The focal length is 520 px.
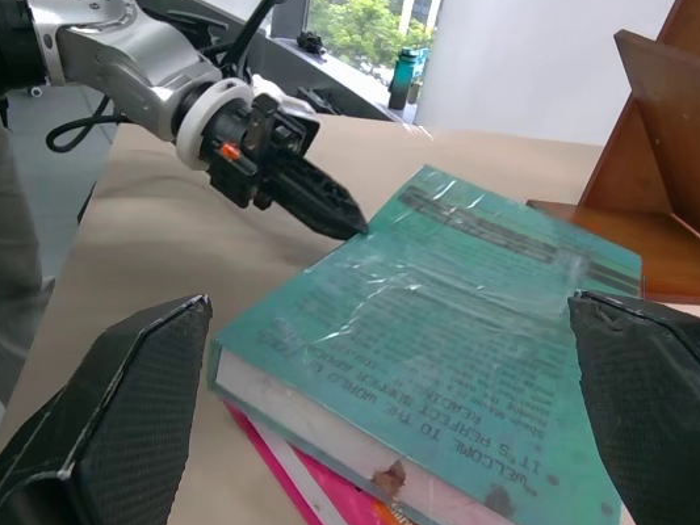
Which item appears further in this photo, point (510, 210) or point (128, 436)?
point (510, 210)

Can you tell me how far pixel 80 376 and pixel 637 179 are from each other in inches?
23.01

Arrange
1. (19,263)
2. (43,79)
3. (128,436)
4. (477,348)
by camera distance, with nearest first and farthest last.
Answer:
(128,436)
(477,348)
(43,79)
(19,263)

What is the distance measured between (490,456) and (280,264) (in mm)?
205

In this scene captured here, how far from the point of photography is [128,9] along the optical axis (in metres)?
0.315

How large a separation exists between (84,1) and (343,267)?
22.1cm

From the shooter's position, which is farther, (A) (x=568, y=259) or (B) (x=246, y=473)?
(A) (x=568, y=259)

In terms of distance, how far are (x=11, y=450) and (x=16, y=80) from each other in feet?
1.060

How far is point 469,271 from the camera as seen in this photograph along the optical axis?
30.8 cm

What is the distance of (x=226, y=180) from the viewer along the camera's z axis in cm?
31.7

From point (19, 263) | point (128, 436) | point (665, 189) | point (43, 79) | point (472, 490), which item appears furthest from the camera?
point (19, 263)

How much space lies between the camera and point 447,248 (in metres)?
0.323

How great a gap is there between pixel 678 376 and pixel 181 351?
7.3cm

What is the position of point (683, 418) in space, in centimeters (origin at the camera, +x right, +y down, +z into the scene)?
(4.3, 2.0, 6.8)

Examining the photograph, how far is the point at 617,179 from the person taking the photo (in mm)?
538

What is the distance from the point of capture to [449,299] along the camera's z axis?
0.918 feet

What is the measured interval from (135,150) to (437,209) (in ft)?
0.933

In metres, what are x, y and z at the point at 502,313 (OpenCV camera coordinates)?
(0.080, 0.027, 0.278)

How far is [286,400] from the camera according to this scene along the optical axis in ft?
0.707

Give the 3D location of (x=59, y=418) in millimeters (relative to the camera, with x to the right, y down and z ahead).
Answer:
(-35, 19, 63)

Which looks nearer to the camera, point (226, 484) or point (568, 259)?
point (226, 484)

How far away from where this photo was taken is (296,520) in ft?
0.691

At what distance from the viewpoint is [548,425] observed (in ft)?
0.708
